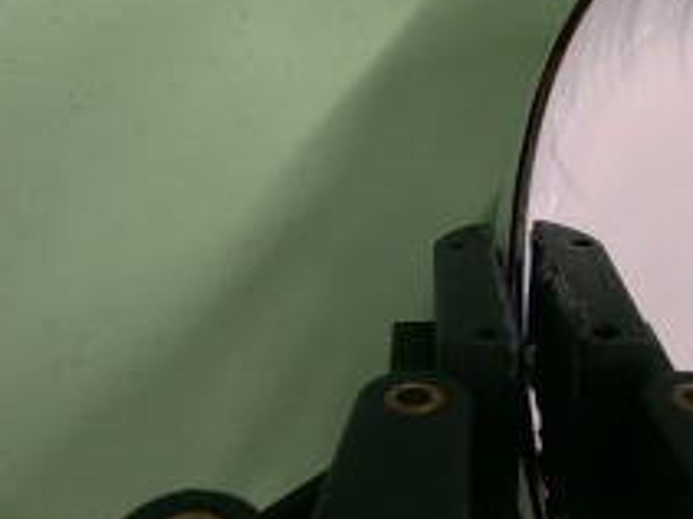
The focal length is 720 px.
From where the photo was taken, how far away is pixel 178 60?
0.13m

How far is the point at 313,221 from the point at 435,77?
0.04m

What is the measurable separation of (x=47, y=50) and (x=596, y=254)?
0.315 feet

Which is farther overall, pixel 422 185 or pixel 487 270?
pixel 422 185

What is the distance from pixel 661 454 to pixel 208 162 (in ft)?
0.31

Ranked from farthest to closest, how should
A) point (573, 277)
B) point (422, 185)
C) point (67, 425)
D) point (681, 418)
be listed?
point (422, 185) → point (67, 425) → point (573, 277) → point (681, 418)

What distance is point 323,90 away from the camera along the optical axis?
140mm

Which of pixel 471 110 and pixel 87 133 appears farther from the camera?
pixel 471 110

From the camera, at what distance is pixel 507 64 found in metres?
0.15

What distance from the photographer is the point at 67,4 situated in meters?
0.13

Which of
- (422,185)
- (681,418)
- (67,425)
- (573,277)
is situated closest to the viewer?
(681,418)

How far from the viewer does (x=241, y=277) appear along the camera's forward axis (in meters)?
0.13

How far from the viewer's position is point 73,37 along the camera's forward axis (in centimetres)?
12.8

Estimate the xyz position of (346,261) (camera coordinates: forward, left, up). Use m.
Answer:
(0.135, 0.000, 0.000)

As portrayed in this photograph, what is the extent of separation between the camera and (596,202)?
0.487 feet

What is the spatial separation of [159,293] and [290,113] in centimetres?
4.1

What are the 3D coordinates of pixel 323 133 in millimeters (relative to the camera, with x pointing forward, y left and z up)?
(139, 4, 24)

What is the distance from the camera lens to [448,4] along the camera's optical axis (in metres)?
0.15

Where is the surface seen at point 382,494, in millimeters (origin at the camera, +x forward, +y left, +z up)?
(59, -3, -19)

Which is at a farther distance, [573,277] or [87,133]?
[87,133]

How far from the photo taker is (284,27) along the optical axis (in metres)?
0.14

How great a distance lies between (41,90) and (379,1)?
0.218ft

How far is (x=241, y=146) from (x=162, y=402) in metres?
0.05
